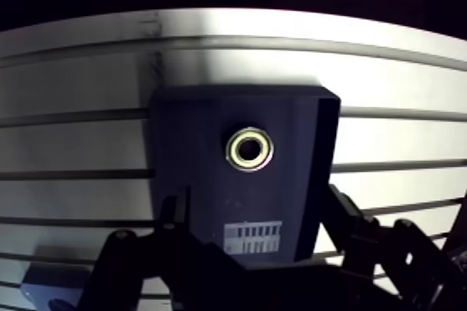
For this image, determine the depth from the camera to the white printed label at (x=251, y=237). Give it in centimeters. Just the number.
27.5
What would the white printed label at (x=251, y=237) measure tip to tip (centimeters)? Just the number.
5.0
